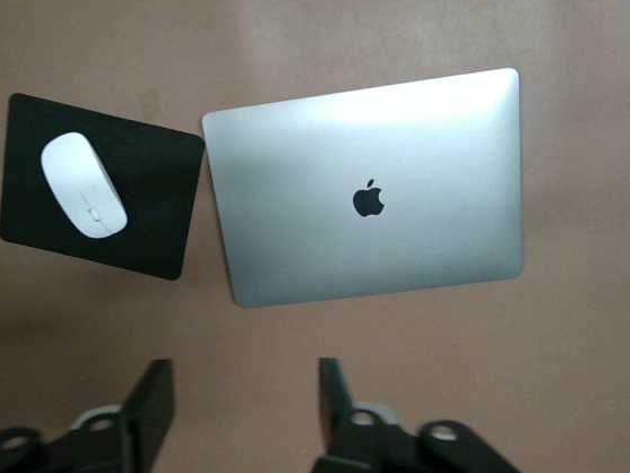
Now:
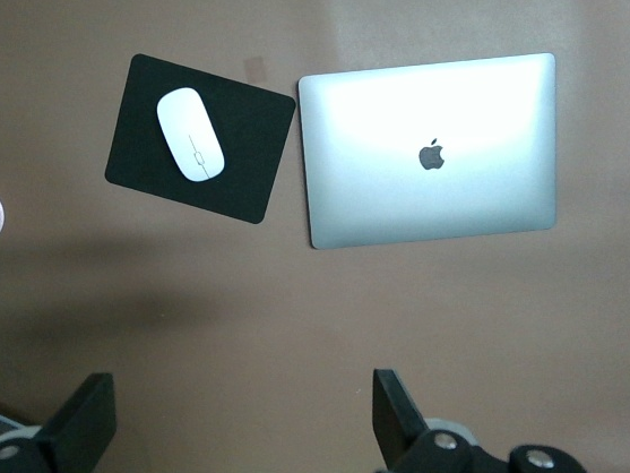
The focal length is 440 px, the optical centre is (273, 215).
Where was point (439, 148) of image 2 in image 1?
[377, 191]
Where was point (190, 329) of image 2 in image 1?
[113, 393]
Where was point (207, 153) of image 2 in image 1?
[103, 208]
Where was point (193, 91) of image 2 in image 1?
[81, 135]
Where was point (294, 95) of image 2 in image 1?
[201, 133]
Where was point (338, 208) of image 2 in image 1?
[263, 263]
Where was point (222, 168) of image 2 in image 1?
[125, 222]
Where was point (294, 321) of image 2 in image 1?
[225, 383]
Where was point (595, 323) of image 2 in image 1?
[571, 378]
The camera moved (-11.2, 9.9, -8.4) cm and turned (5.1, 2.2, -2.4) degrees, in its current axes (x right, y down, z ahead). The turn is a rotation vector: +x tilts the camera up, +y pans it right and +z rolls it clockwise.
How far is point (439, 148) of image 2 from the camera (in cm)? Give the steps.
In image 1: (377, 191)
Lens distortion: small
Corrected for the turn = (377, 191) rotated by (-5.1, -2.2, 2.4) degrees = (359, 234)
Shift in y = 234 - 148 = 86 px
Pixels from centre = 234 - 215 = 19 px
Depth = (focal length * move down - pixels from centre * move ahead) / shift = (440 * 9.9 - 19 * (-8.4)) / 86 = (4356 - (-159.6)) / 86 = 4515.6 / 86 = 52.5 cm
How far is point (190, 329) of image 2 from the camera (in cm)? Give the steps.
In image 1: (113, 393)
Lens distortion: small
Corrected for the turn = (113, 393) rotated by (-5.1, -2.2, 2.4) degrees = (78, 436)
Shift in x = 78 - 190 = -112 px
Pixels from centre = 78 - 273 = -195 px
Depth = (focal length * move right - pixels from centre * move ahead) / shift = (440 * (-11.2) - (-195) * (-8.4)) / (-112) = (-4928 - 1638) / (-112) = -6566 / (-112) = 58.6 cm
